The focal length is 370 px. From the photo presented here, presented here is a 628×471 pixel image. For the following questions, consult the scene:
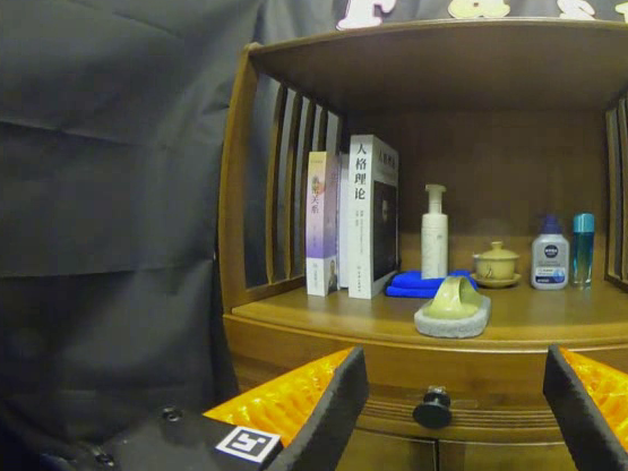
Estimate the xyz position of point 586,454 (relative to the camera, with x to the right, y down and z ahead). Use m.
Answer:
(0.065, 0.076, 0.066)

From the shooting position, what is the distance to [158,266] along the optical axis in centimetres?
92.9

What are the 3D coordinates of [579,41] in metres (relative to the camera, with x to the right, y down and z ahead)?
(0.288, -0.269, 0.294)

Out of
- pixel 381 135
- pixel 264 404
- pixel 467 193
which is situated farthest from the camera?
pixel 381 135

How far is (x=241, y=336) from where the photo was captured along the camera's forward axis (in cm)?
44.2

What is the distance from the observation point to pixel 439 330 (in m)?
0.340

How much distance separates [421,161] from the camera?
0.673 meters

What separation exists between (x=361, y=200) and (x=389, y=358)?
26.3 cm

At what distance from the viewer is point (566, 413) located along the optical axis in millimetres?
90

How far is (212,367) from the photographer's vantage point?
3.213 ft

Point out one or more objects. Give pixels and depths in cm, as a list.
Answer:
- sponge (454, 311): 33.8 cm

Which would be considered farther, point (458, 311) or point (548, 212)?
point (548, 212)

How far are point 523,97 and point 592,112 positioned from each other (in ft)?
0.521

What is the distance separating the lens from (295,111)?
22.78 inches

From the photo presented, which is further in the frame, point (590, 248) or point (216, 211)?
point (216, 211)

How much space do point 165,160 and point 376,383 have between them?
877 millimetres

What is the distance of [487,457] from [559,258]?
1.202ft

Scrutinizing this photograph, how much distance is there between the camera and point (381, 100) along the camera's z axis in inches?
24.24
